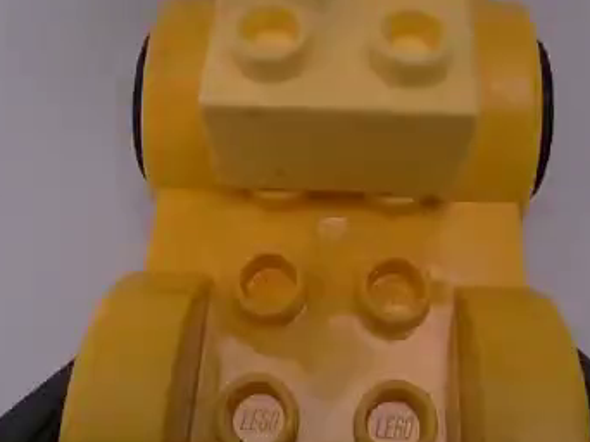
Input: Say whether the paler yellow block at (337, 47) is less than 3.3 centimetres from the pincer tips. (Y/N)
Output: N
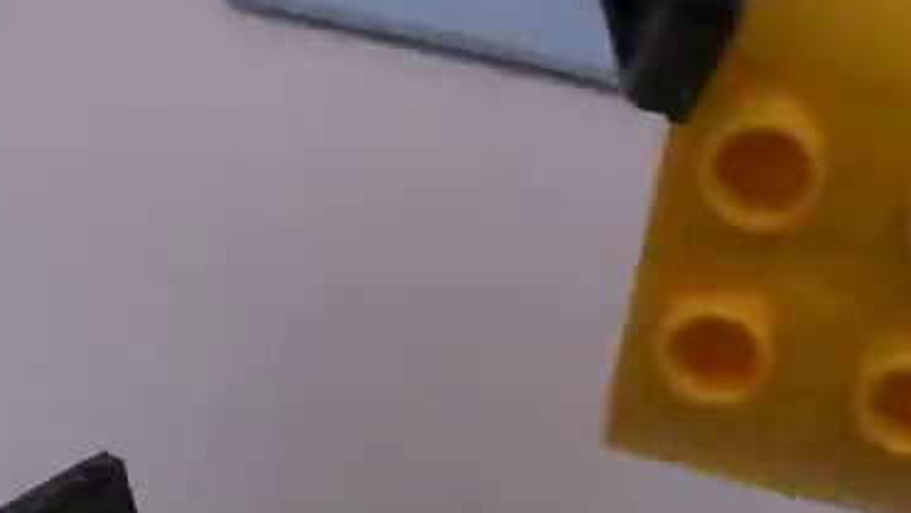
Input: Say whether the curved yellow block at (843, 268) is less than 8.5 centimetres from the pincer tips. (Y/N)
Output: Y
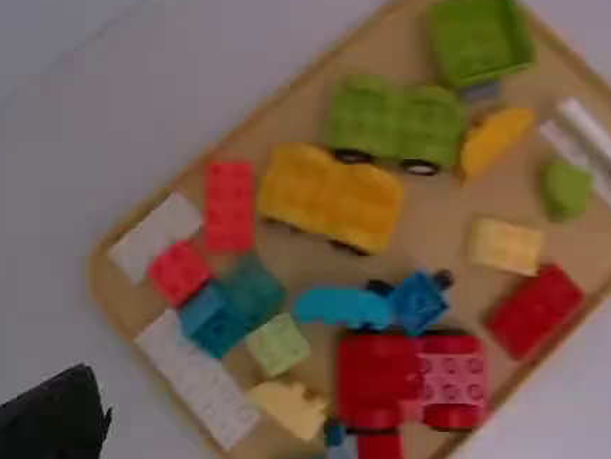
Input: Say whether the wooden tray at (138, 323) is less than 60 centimetres from the pincer tips. (Y/N)
Output: Y
